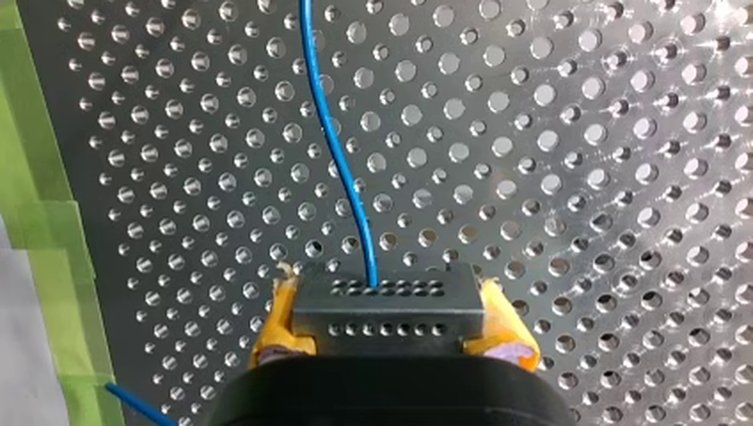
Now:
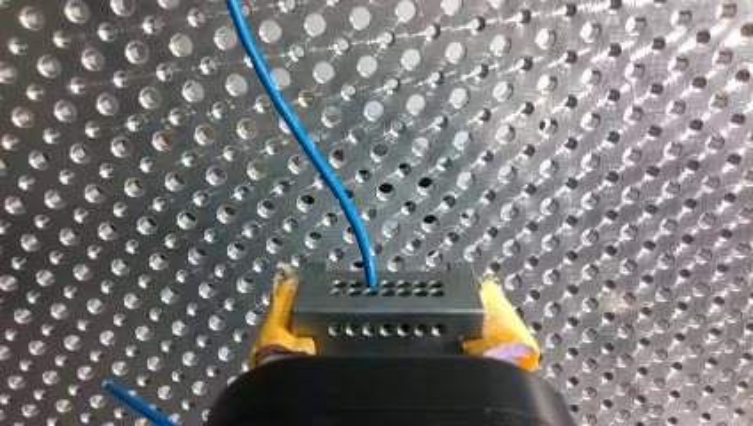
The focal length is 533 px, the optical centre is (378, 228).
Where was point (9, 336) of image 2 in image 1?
out of view
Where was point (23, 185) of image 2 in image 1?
hidden
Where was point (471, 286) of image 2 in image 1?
on the gripper
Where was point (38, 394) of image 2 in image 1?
out of view
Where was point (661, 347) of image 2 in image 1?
out of view
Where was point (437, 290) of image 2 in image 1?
on the gripper
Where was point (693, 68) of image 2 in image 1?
out of view
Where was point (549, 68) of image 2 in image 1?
out of view
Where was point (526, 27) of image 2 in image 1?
out of view
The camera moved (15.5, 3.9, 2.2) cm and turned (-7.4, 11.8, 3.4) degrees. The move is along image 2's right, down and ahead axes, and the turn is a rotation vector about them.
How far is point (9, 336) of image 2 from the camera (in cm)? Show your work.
Same point in image 1: out of view, so can't triangulate
Depth by eye: about 29.5 cm
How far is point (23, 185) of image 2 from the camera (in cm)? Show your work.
Same point in image 1: hidden, so can't triangulate
Depth by eye: about 26.2 cm
